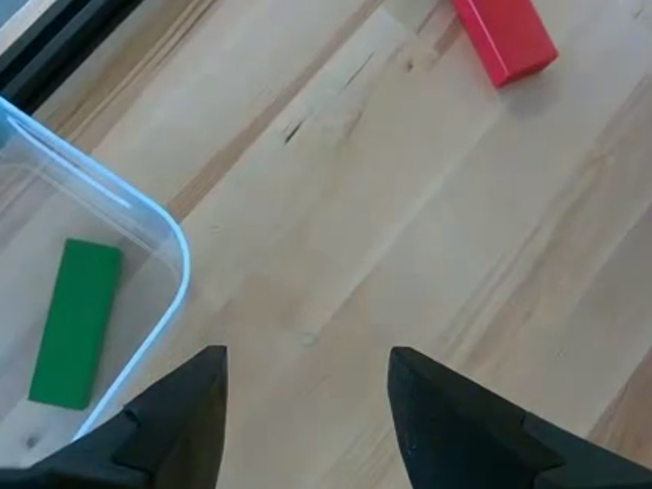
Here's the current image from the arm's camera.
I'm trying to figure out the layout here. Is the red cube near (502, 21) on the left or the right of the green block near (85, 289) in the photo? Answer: right
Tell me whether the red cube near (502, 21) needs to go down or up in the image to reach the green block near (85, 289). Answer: down
